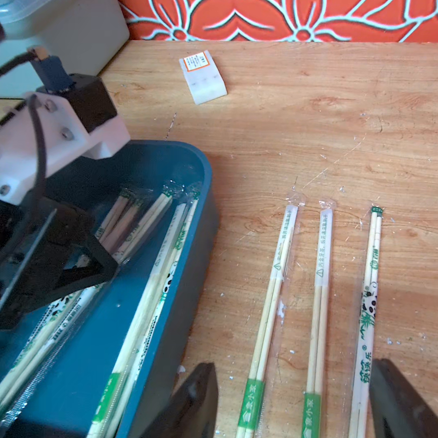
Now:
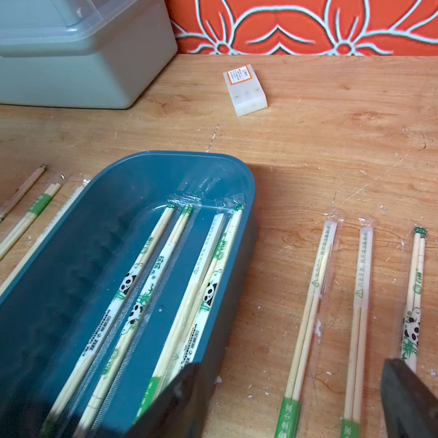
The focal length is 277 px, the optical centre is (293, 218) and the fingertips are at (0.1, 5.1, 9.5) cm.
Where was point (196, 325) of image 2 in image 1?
[155, 317]
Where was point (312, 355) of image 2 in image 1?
[275, 336]
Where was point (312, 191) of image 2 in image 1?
[273, 177]
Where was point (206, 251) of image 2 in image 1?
[168, 242]
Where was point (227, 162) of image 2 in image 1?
[184, 151]
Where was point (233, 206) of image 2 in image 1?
[193, 196]
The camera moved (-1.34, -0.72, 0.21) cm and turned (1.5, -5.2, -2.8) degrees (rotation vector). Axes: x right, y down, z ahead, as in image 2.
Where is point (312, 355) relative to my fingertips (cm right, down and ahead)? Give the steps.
In image 1: (275, 336)
Lens distortion: small
With the camera's turn undone = (275, 336) rotated by (-1.5, 5.2, 2.8) degrees = (294, 344)
Disparity in x = 294 − 312 = -18 px
Pixels from centre = 294 − 293 = 1 px
Depth = (focal length × move right − pixels from centre × move ahead) / disparity = (277 × (-1.34) − 1 × 0.21) / (-18) = (-371.18 − 0.21) / (-18) = -371.39 / (-18) = 20.6 cm
Right of the camera ≈ 1.4 cm
Down from the camera ≈ 9.5 cm
Offset = (right, down, depth) − fingertips = (1.4, 9.5, 20.6) − (0.1, 5.1, 9.5) = (1.3, 4.4, 11.1) cm
Is that point where the fingertips would close? no
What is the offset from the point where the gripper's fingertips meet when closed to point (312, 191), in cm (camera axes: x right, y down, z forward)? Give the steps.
In image 1: (273, 177)
Lens distortion: small
With the camera's turn undone = (273, 177) rotated by (-1.5, 5.2, 2.8) degrees = (300, 184)
Disparity in x = 300 − 312 = -12 px
Pixels from centre = 300 − 293 = 7 px
Depth = (focal length × move right − pixels from centre × move ahead) / disparity = (277 × (-1.34) − 7 × 0.21) / (-12) = (-371.18 − 1.47) / (-12) = -372.65 / (-12) = 31.1 cm
Right of the camera ≈ 2.1 cm
Down from the camera ≈ -2.8 cm
Offset = (right, down, depth) − fingertips = (2.1, -2.8, 31.1) − (0.1, 5.1, 9.5) = (2.0, -7.9, 21.6) cm
Is that point where the fingertips would close? no
